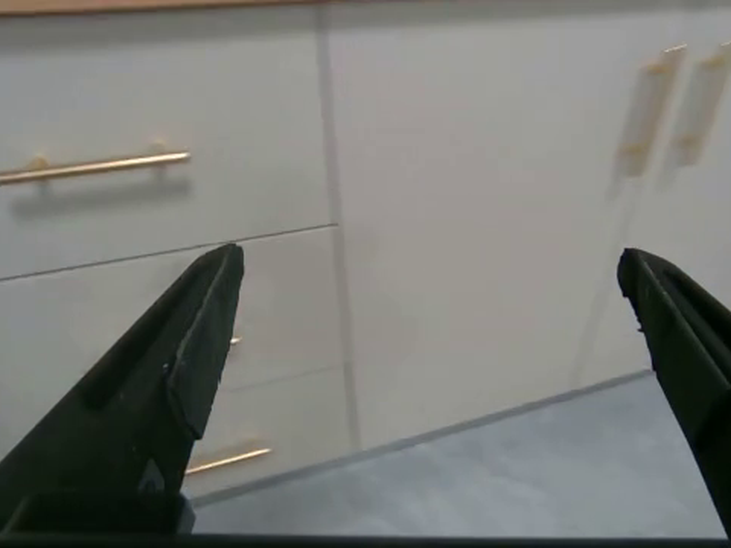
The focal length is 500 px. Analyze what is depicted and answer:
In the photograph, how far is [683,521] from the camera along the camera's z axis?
784 mm

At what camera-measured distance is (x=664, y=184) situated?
693mm

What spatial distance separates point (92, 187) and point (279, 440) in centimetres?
46.9

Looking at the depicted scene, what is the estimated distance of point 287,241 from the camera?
560 mm

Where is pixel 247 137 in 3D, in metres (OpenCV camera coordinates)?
(-0.109, -0.127, 0.469)

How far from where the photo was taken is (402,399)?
80.0 centimetres

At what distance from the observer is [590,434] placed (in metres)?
0.909

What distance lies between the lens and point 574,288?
2.529 ft

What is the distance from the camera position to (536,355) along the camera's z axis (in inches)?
33.56

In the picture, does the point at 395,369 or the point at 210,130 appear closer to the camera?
the point at 210,130

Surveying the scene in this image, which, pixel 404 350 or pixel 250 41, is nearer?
pixel 250 41

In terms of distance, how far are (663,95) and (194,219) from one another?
0.573m

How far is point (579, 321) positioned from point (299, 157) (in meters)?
0.580

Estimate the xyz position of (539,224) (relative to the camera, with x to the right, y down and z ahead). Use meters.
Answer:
(0.239, -0.068, 0.665)

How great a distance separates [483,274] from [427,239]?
0.387 ft

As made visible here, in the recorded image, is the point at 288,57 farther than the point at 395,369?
No

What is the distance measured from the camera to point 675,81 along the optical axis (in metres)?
0.586

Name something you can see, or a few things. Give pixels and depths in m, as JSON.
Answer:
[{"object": "gold drawer handle", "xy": [87, 165], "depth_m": 0.437}, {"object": "drawer fronts", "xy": [113, 181], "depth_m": 0.461}]
